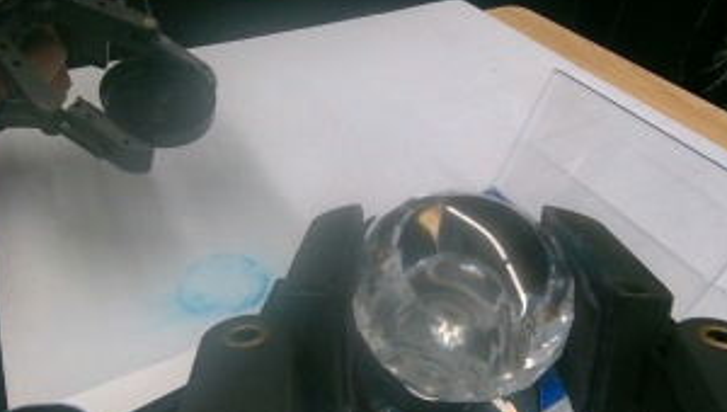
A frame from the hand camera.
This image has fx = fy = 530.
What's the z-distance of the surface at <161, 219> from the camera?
33.7 cm

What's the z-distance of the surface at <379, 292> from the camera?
8.7 cm

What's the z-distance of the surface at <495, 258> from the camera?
8.7 cm

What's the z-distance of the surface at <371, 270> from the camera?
8.9 cm

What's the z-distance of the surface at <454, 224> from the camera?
9.1 cm

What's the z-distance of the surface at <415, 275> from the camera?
8.7 cm

